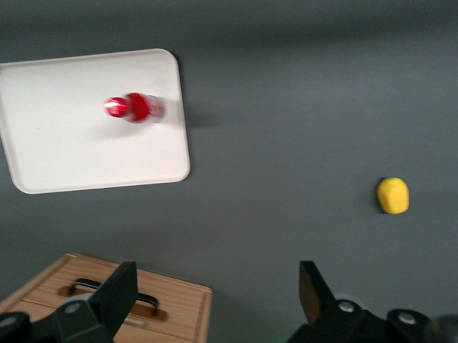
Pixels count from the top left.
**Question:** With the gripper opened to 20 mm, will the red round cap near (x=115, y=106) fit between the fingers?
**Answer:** No

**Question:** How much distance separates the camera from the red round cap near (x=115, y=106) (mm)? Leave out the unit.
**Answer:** 381

